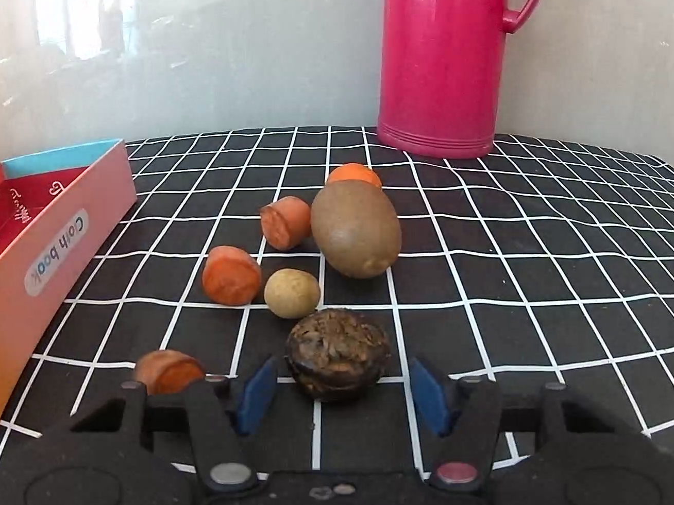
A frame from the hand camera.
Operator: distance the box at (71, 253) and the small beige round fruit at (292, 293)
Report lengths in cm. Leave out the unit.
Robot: 15.4
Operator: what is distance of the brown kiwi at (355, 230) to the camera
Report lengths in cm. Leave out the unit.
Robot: 19.4
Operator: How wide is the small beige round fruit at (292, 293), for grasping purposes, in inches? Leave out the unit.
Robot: 1.1
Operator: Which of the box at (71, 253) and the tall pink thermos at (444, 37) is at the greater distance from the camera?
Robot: tall pink thermos
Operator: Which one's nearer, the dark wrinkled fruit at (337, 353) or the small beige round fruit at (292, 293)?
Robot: dark wrinkled fruit
